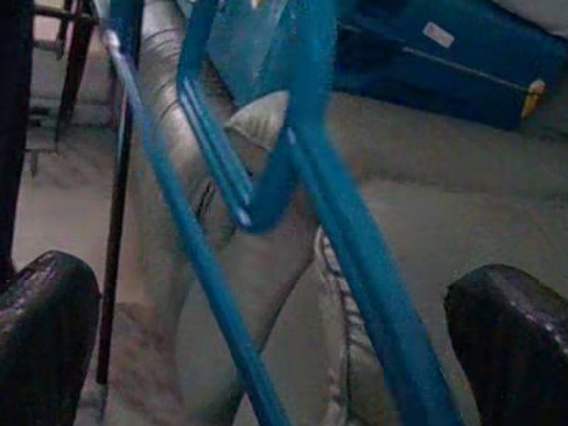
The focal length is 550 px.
the spot at pixel [11, 90] depth value - 8.7 inches.
depth to the spot at pixel [515, 100] - 31.7 inches.
the spot at pixel [17, 366] distance from viewpoint - 2.5 inches.
